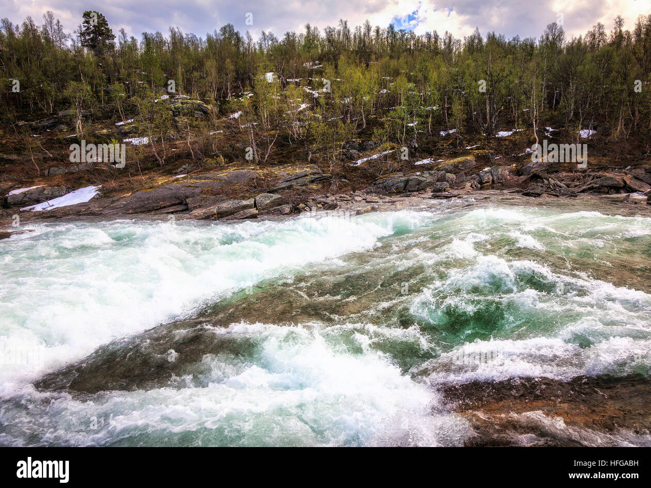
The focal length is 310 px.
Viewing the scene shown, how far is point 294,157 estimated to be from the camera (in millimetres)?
41341

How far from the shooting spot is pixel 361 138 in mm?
47485

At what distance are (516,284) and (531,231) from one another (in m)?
5.70

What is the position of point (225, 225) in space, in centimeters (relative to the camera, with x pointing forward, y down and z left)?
(2022, -119, 649)

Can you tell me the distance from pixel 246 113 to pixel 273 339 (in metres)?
39.4

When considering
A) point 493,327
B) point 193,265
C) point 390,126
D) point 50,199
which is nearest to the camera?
point 493,327

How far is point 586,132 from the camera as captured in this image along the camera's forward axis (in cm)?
4252

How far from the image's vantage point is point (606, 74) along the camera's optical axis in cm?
4618

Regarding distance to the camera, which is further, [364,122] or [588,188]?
[364,122]

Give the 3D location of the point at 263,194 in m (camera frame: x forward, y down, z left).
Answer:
(25.70, -4.09, 5.11)

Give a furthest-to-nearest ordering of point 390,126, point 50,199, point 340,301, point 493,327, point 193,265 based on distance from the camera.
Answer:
point 390,126 → point 50,199 → point 193,265 → point 340,301 → point 493,327

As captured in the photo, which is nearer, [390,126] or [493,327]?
[493,327]

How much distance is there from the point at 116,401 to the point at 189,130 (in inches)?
1636

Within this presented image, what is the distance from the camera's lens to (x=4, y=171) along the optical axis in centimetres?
3984

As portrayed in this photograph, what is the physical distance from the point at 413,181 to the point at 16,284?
3065 centimetres

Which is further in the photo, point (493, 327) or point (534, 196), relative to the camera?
point (534, 196)

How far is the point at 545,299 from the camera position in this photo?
7.17m

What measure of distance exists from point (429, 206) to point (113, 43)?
96.0m

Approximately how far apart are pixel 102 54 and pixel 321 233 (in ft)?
295

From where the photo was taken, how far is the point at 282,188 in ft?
102

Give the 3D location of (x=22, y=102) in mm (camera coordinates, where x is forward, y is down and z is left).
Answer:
(60964, -27504, 59005)

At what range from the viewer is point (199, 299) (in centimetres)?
965

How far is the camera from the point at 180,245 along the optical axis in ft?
48.0
